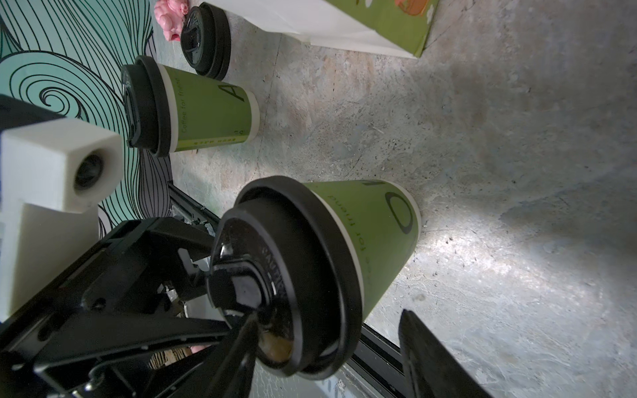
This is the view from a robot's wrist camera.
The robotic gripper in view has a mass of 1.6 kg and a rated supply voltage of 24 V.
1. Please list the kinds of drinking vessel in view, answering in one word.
Cups
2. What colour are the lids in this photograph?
Black
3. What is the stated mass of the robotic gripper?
The stated mass of the robotic gripper is 1.6 kg.
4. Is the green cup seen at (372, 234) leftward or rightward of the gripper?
right
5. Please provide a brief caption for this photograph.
Robotic gripper beside lidded green cups
